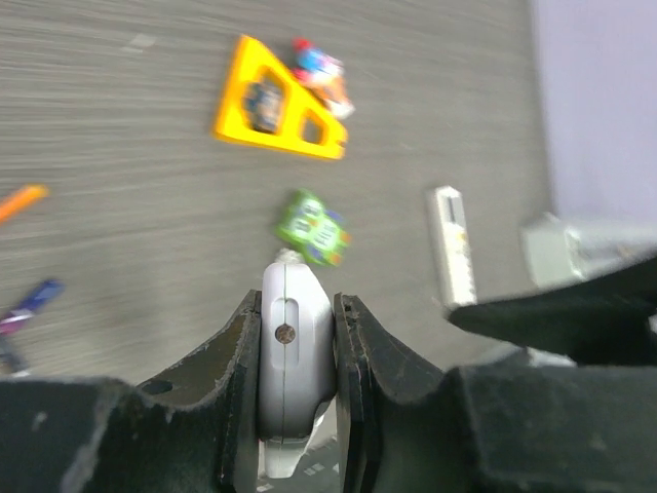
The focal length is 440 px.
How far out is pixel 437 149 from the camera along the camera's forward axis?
1.893ft

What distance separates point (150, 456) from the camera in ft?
0.14

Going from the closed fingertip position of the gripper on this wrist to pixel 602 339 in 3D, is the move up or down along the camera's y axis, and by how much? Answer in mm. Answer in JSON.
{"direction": "down", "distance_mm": 28}

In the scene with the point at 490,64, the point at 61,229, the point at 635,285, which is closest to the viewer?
the point at 635,285

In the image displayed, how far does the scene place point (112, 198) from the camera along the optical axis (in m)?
0.32

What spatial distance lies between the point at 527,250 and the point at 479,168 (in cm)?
16.4

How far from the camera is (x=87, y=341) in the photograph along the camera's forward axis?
0.31 meters

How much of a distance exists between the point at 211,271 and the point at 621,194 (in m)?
0.68

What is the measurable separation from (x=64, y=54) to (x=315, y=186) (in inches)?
9.30

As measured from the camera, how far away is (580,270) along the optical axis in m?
0.67

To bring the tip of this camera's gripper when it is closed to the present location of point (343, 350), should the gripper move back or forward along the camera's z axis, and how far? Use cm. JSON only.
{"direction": "back", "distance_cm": 4.6}

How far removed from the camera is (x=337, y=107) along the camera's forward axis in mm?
437

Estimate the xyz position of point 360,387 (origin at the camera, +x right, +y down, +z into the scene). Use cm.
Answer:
(0.6, 2.6, 8.2)

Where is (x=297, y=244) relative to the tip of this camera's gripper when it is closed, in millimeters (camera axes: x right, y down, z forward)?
(-22, -20, 269)

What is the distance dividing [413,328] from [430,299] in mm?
47

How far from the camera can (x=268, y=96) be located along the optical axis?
0.39 metres

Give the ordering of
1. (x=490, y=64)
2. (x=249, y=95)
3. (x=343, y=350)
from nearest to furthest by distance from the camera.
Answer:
(x=343, y=350) < (x=249, y=95) < (x=490, y=64)

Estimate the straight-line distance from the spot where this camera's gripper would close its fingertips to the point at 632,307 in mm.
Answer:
153

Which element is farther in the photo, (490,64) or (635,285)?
(490,64)

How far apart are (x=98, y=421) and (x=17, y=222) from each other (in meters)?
0.32

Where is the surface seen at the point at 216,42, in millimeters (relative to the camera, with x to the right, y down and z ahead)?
(-99, -179, 385)

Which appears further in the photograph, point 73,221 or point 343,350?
point 73,221

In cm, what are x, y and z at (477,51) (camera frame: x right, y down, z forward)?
(21.7, -28.4, 65.0)

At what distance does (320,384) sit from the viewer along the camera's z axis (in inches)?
4.30

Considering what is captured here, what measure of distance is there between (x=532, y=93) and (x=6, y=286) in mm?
776

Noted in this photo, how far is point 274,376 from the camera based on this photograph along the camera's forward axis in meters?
0.11

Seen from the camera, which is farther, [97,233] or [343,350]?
[97,233]
